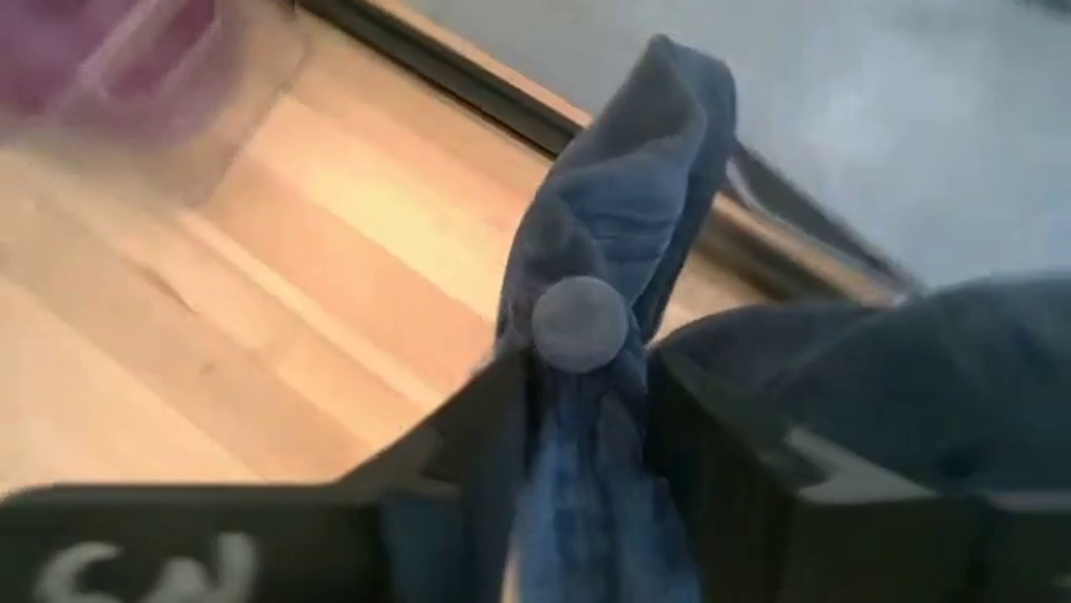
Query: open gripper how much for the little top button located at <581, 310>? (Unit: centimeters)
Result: 1.7 centimeters.
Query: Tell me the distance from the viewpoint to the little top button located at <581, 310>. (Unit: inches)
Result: 3.8 inches.
